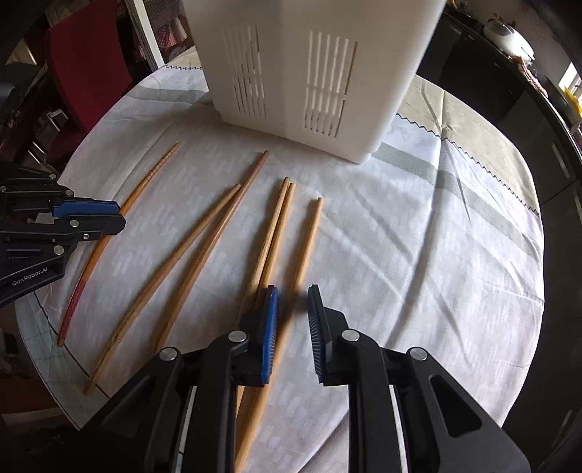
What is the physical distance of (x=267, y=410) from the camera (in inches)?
4.16

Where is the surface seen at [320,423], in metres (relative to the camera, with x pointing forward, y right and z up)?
(0.102, 0.019, -0.112)

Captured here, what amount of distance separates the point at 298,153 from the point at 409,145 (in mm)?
101

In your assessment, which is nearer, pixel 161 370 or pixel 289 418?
pixel 161 370

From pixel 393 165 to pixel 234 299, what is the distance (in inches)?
6.00

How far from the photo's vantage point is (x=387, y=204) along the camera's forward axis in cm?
14.7

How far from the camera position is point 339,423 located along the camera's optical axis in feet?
0.33

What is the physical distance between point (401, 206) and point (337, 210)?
4.9cm

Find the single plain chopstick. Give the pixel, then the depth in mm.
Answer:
[309, 239], 136 mm

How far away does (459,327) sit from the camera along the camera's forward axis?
0.12m

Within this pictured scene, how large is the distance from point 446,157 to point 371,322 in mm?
167

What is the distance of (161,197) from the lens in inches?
5.86

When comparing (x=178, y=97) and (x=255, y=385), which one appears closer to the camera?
(x=255, y=385)

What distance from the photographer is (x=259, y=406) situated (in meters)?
0.10

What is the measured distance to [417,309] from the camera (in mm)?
124

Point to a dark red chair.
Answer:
[84, 69]

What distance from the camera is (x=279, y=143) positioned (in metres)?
0.16

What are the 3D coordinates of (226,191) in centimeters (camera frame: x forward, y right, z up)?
(15.0, -4.4, 3.4)

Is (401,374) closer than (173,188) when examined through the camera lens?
Yes

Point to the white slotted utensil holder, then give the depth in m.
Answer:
(312, 73), 0.096 m
